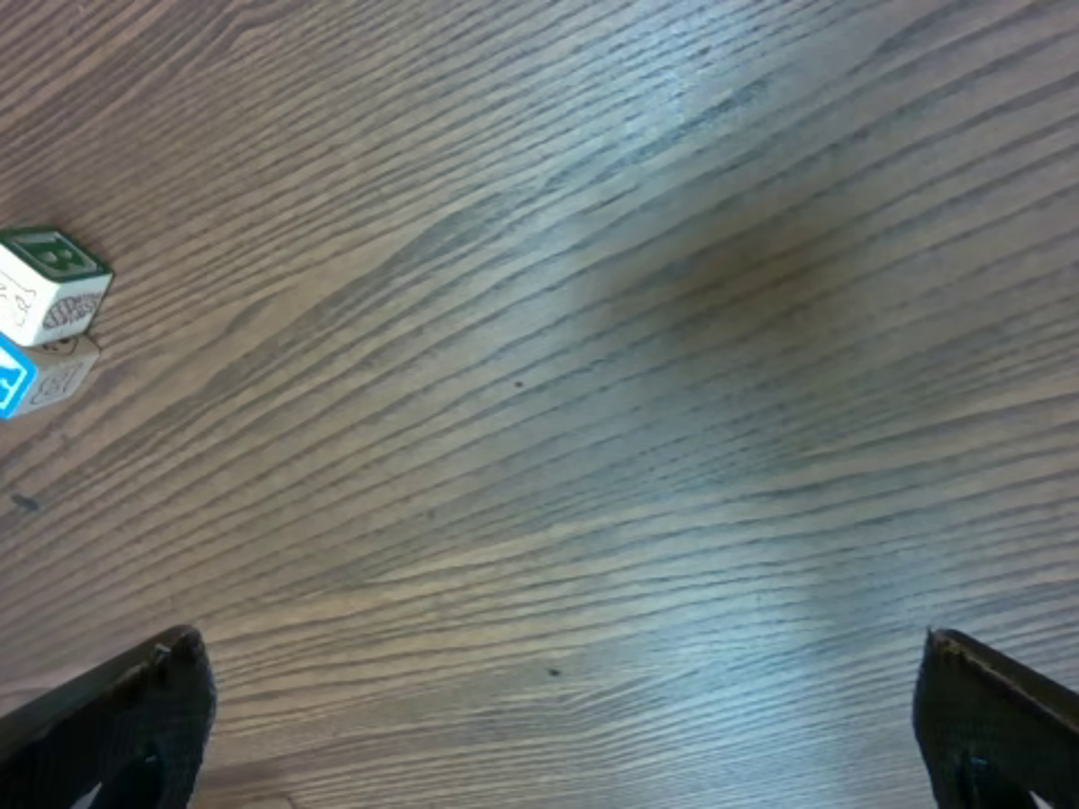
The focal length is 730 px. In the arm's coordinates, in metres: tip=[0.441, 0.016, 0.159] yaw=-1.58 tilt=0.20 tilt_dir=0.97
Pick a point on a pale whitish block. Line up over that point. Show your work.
Pale whitish block: pixel (34, 291)
Where the gripper would land: (643, 357)
Offset right in the image ≈ -0.212 m
Offset up in the image ≈ 0.020 m
Image right, in the arm's axes = (cos(yaw), sin(yaw)) = (cos(-1.58), sin(-1.58)) = (-0.009, -1.000)
Image up, in the arm's axes = (-sin(yaw), cos(yaw)) = (1.000, -0.009)
Move = offset right × image right + offset up × image up = -0.212 × (-0.009, -1.000) + 0.020 × (1.000, -0.009) = (0.022, 0.212) m
New position = tip + move = (0.441, 0.016) + (0.022, 0.212) = (0.463, 0.228) m
Distance to move = √(0.022² + 0.212²) = 0.213 m
Lined up before moving (within 0.02 m)? 0.213 ≥ 0.02, so no
